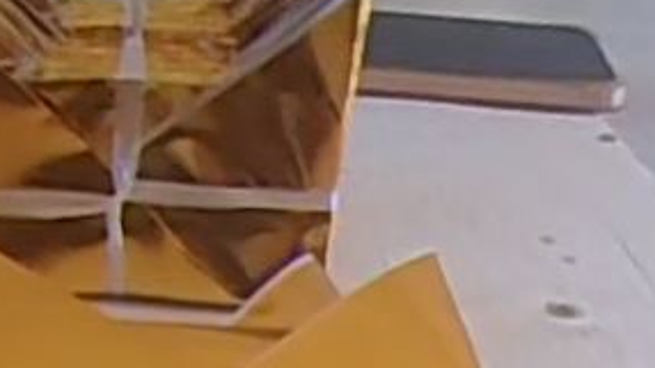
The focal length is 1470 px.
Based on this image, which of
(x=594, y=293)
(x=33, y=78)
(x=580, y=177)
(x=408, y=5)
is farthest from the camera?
(x=408, y=5)

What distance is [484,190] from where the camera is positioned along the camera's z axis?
413 mm

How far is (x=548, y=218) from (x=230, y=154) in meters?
0.12

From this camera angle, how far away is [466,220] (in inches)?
15.20

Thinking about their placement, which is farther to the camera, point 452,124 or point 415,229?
point 452,124

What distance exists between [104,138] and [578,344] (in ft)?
0.38

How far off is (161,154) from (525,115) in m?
0.20

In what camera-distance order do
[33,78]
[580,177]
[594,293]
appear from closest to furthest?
[33,78], [594,293], [580,177]

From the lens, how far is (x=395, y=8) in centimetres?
55.3

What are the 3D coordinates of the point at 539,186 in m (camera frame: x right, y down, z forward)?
(0.060, 0.001, 0.422)

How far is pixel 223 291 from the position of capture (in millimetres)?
325

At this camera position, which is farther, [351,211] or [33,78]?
[351,211]

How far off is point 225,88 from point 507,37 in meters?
0.26

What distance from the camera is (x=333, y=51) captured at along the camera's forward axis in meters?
0.31

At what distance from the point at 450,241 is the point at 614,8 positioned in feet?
0.77

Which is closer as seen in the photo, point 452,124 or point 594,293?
point 594,293

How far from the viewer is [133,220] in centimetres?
31.9

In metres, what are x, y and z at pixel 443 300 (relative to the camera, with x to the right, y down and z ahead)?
(0.022, 0.022, 0.284)

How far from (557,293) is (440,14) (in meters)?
0.22

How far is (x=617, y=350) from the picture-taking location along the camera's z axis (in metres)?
0.33

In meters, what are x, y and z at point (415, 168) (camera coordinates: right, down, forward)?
(0.025, -0.005, 0.426)

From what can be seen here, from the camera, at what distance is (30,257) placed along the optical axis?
1.050 ft

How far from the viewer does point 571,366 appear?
1.053 feet
